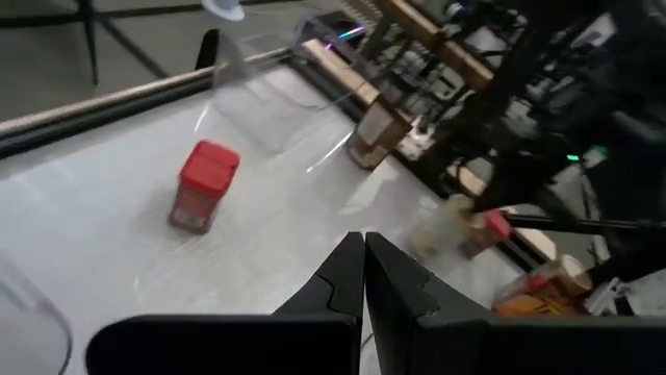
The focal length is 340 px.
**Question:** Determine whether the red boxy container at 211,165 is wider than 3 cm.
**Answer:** Yes.

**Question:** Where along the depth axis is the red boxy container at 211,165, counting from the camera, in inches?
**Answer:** 13.5

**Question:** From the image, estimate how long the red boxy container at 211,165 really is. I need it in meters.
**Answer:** 0.101

